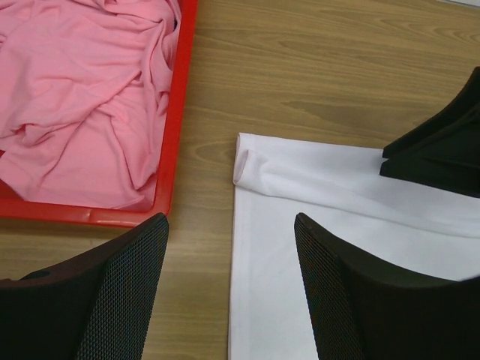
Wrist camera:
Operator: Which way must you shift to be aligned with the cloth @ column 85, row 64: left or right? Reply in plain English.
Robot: The cloth @ column 85, row 64? left.
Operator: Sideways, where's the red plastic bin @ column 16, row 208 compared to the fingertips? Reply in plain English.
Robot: That's 16.2 cm left.
